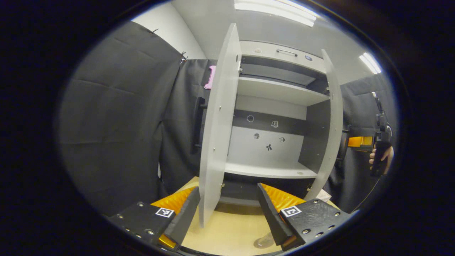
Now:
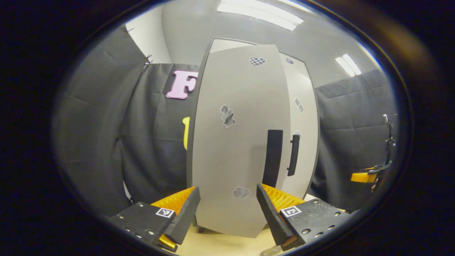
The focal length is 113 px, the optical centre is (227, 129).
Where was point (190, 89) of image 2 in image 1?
hidden
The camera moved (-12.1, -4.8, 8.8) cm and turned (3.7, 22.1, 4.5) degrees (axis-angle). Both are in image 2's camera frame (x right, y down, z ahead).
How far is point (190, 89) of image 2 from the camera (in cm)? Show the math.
Match in image 1: hidden, so can't triangulate
Depth ≈ 61.1 cm
